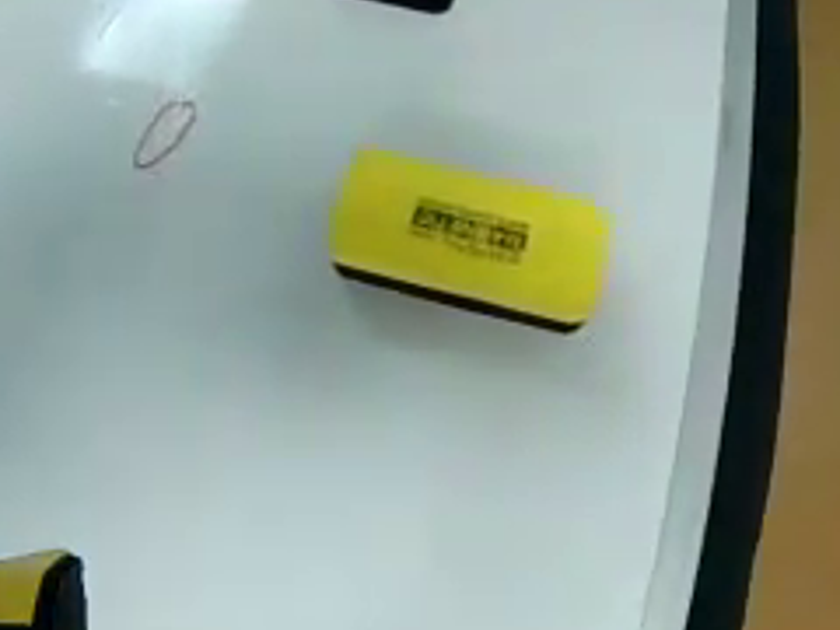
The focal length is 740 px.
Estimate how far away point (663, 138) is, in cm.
35.0
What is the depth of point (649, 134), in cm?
35.0
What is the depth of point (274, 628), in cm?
24.4
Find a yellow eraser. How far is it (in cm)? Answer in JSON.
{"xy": [432, 232], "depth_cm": 28.9}
